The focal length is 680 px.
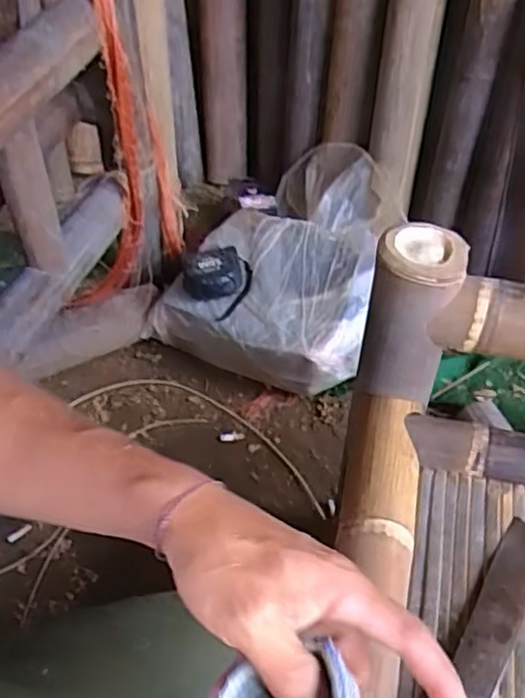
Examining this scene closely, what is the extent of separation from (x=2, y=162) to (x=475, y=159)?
2.139 ft

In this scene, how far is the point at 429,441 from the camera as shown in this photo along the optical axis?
23.29 inches

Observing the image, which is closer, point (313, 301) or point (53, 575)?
point (53, 575)

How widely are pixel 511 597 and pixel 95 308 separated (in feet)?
2.428

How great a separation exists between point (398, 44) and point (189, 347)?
53.0 centimetres

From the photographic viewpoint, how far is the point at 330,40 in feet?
3.728

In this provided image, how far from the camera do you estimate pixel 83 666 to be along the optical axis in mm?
465

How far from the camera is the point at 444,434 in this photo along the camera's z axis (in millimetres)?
592

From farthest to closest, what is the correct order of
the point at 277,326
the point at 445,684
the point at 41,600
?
the point at 277,326 > the point at 41,600 > the point at 445,684

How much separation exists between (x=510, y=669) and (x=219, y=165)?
1.108 metres

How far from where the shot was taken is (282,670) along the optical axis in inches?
10.73

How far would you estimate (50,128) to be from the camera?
3.081 feet

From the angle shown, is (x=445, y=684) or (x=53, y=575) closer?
(x=445, y=684)

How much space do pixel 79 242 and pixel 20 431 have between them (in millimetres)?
586

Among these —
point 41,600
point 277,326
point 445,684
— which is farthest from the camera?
point 277,326

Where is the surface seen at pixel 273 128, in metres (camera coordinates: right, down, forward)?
(0.027, -0.375, 1.312)

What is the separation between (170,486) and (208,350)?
75.8cm

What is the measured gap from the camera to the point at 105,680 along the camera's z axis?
0.458 metres

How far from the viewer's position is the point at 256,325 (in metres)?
0.994

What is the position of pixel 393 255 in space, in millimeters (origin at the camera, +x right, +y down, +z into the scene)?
(101, -67, 531)

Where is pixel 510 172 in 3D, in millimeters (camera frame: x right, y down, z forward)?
(369, -250, 1031)

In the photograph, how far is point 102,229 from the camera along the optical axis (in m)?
0.928
